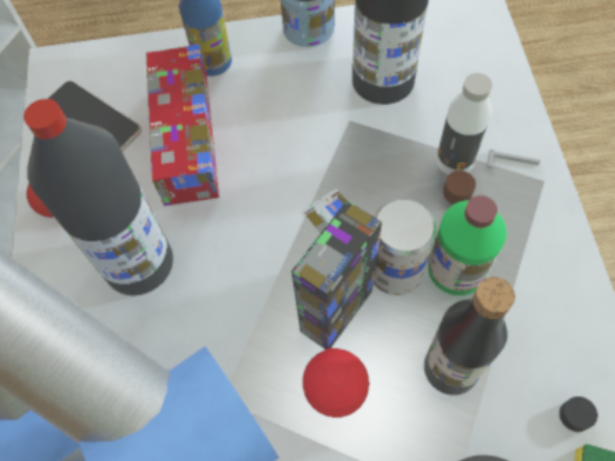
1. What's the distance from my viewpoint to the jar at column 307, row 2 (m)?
I'd estimate 0.877 m.
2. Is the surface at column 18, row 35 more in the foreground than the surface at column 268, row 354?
nope
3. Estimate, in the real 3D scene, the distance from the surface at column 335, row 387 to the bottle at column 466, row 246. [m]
It comes to 0.194 m.
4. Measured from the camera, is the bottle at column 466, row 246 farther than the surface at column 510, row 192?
nope
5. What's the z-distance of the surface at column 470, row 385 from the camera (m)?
It's 0.706 m away.
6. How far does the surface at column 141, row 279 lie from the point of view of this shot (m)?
Depth: 0.764 m.
